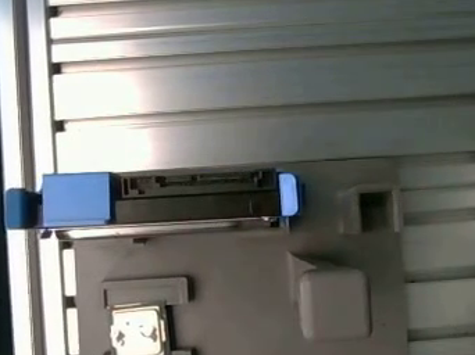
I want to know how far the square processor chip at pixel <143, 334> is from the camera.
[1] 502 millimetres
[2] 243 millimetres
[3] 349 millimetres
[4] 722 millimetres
3
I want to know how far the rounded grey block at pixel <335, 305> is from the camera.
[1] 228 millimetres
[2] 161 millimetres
1
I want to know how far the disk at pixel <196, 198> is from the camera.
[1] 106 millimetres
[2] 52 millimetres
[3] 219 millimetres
3
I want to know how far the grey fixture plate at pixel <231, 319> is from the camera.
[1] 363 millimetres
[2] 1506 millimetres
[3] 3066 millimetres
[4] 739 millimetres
1
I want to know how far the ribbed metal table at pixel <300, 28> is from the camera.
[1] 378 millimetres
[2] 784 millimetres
1
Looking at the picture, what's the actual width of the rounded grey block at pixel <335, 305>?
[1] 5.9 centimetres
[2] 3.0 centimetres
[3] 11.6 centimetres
2
